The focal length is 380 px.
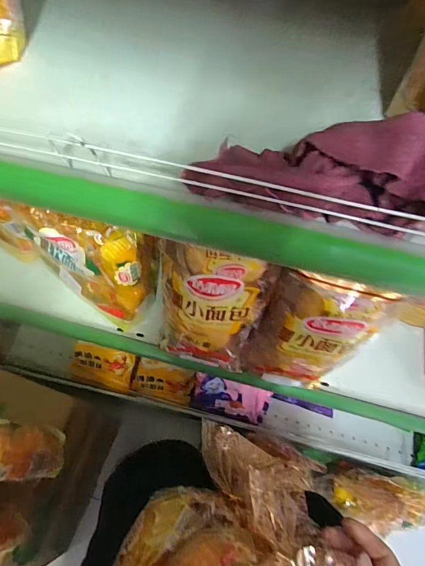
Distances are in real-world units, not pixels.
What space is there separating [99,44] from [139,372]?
21.59 inches

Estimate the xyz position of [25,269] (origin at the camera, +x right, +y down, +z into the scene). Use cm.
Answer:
(-29.8, -1.7, 59.2)

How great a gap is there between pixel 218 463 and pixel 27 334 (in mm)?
550

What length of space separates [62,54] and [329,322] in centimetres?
35.9

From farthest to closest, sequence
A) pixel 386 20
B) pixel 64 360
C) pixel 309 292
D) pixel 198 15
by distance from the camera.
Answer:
1. pixel 64 360
2. pixel 198 15
3. pixel 386 20
4. pixel 309 292

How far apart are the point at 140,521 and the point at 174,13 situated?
1.744 ft

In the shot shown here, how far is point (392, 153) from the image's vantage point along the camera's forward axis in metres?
0.234

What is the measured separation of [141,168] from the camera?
0.311 m

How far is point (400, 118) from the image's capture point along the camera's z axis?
244 mm

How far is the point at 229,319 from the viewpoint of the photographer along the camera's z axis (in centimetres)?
38.3

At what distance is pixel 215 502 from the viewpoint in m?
0.370

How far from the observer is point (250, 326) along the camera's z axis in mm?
398

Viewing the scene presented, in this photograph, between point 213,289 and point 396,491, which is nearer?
point 213,289

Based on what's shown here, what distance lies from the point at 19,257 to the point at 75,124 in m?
0.329

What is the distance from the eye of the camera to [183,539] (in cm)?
34.6

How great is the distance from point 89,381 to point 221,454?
394 millimetres

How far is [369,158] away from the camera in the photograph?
24.0 centimetres

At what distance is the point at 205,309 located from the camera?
368mm

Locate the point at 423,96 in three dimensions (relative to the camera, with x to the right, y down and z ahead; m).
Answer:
(0.153, -0.134, 0.288)

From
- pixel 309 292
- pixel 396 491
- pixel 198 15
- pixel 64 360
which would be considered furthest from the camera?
pixel 64 360

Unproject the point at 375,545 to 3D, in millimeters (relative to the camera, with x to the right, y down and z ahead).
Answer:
(167, 273, 377)

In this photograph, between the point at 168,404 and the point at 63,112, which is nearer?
the point at 63,112

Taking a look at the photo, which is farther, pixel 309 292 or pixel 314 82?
pixel 314 82
